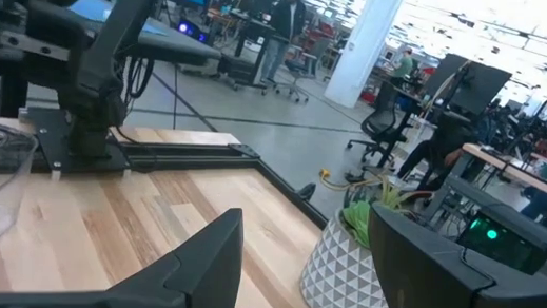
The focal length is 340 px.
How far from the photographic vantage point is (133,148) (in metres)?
0.66

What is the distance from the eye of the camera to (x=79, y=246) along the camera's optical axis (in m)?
0.42

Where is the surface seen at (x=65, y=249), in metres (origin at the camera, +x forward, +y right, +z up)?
(0.410, -0.251, -0.115)

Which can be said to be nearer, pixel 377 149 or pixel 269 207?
pixel 269 207

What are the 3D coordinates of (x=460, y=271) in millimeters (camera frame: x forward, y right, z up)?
(64, 36, -22)

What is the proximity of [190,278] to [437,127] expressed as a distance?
3.48 meters

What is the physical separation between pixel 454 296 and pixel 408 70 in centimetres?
591.9

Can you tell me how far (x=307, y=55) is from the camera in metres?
5.81

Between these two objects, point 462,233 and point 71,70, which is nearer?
point 71,70

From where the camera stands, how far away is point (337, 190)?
10.404 ft

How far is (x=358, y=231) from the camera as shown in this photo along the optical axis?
0.42 metres

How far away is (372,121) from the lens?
3.96m

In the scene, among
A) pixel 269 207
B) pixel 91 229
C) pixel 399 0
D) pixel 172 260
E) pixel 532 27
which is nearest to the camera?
pixel 172 260

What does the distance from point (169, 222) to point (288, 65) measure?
5.51 m

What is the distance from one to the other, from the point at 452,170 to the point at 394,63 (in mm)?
3048

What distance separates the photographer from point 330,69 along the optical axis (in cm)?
591.8

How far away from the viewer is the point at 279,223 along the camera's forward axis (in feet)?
2.12

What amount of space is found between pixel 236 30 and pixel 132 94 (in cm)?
390.5

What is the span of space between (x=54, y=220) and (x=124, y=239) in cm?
9.1

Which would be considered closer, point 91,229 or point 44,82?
point 44,82

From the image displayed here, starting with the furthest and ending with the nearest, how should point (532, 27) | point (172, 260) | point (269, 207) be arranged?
point (532, 27), point (269, 207), point (172, 260)

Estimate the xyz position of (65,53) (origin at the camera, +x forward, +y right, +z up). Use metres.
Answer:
(0.270, -0.164, 0.079)

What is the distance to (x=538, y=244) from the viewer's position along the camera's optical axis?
2333 mm
